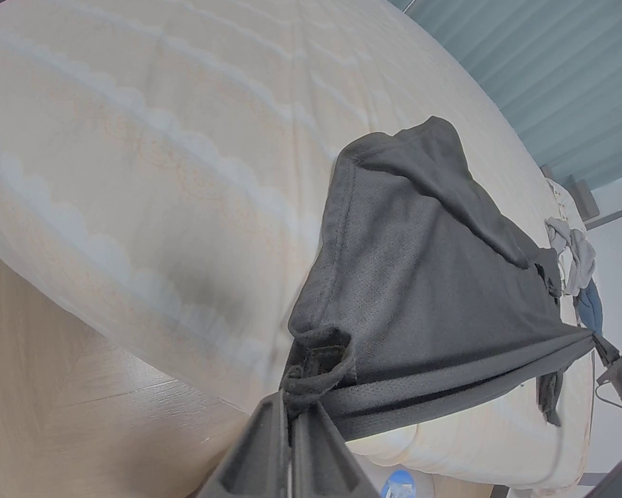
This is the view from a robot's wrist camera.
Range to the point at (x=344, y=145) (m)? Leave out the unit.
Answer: 0.185
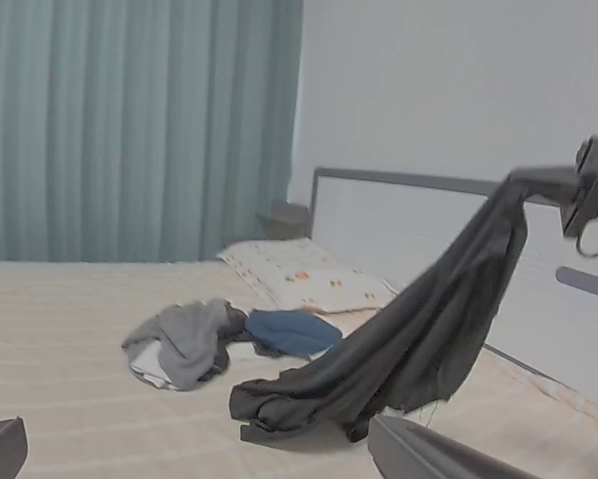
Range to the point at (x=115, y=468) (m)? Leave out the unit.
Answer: 0.426
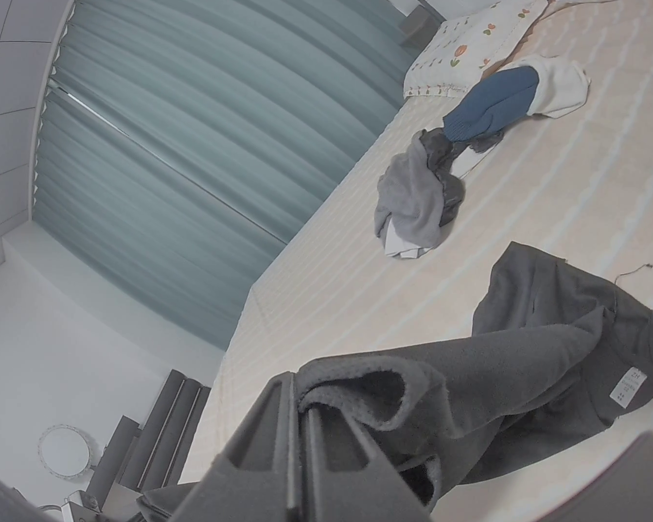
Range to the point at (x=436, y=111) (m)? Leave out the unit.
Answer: 0.735
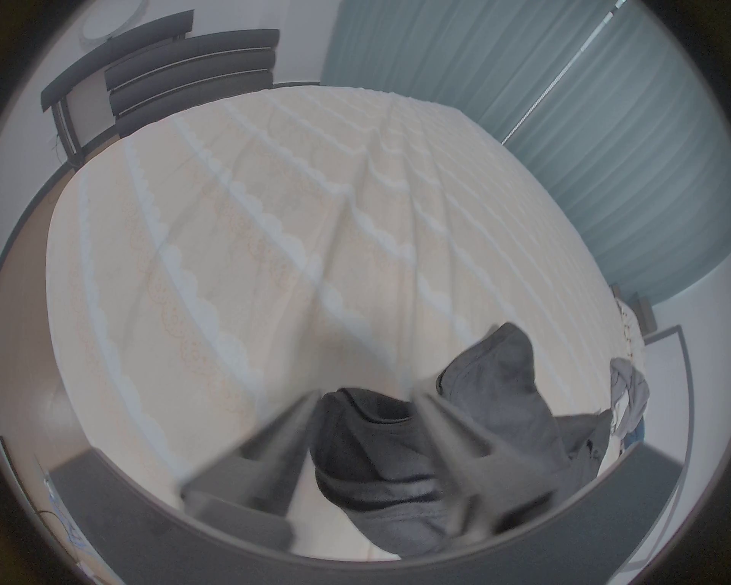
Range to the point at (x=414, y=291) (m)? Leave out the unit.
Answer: 0.158
